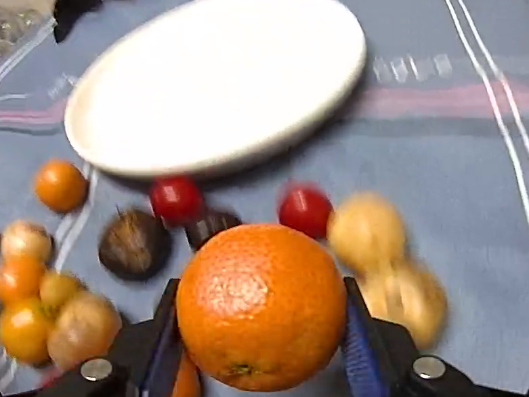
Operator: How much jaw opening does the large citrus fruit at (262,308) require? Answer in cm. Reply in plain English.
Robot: Just about 4 cm.
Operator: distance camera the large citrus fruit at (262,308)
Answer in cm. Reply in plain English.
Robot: The large citrus fruit at (262,308) sits about 9 cm away.
